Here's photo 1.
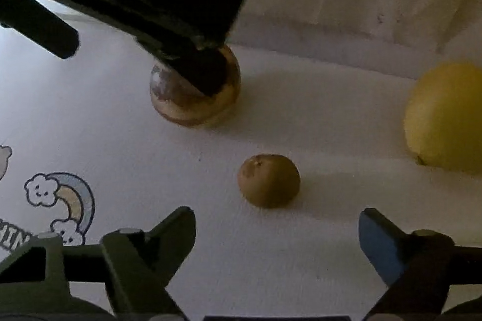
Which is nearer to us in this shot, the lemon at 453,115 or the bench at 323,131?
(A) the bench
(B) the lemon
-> B
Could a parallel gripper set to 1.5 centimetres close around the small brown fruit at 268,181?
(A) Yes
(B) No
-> B
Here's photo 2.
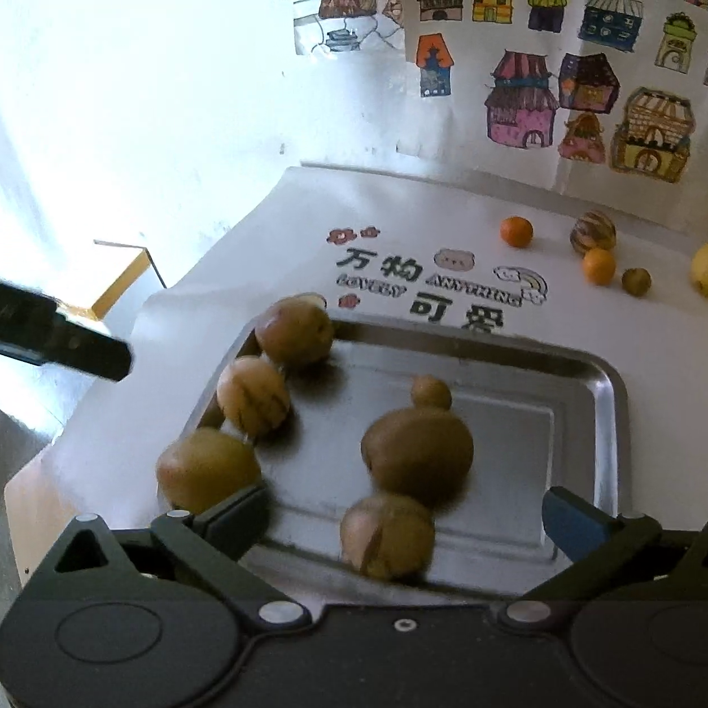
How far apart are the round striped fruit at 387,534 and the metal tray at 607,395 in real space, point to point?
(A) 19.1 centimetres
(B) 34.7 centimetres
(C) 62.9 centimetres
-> A
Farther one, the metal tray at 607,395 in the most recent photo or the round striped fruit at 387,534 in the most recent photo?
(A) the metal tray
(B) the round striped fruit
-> A
